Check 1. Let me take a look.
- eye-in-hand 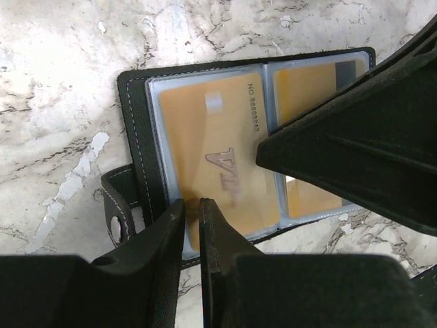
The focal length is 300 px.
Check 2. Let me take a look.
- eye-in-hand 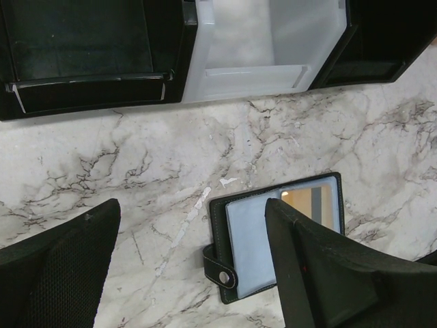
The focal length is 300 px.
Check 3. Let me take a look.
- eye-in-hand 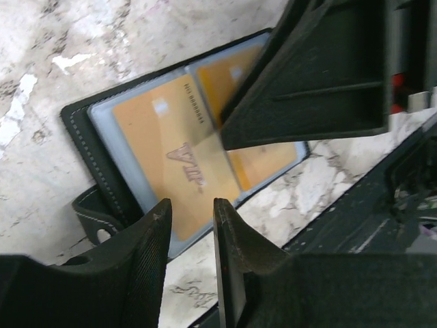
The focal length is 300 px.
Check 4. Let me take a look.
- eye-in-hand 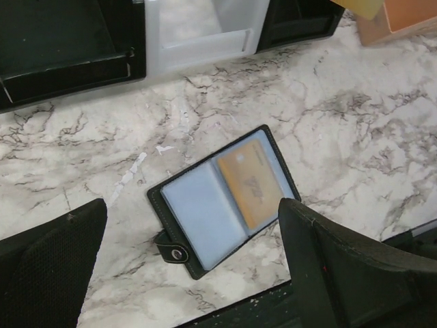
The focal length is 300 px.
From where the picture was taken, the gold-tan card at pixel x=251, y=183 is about 32 centimetres away.
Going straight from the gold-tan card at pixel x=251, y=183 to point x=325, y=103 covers 16 centimetres.
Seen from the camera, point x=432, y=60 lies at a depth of 51 centimetres.
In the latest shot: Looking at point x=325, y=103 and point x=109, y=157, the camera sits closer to point x=109, y=157.
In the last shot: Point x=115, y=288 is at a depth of 26 centimetres.
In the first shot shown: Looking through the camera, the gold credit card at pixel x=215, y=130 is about 15 centimetres away.
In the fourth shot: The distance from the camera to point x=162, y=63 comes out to 26 centimetres.
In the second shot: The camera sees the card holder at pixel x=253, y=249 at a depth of 28 centimetres.
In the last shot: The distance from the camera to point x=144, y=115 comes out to 28 centimetres.
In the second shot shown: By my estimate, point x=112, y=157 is 23 centimetres from the camera.
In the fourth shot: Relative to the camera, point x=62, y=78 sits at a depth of 22 centimetres.
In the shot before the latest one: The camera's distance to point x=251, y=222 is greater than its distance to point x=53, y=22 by 8 centimetres.
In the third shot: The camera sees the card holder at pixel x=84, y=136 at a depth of 14 centimetres.
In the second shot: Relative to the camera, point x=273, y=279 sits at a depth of 30 centimetres.
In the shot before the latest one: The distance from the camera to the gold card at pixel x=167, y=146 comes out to 17 centimetres.
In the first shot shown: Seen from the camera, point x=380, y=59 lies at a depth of 20 centimetres.
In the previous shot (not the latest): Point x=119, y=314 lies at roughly 6 centimetres from the camera.
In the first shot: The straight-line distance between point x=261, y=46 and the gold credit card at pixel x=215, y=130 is 5 centimetres.
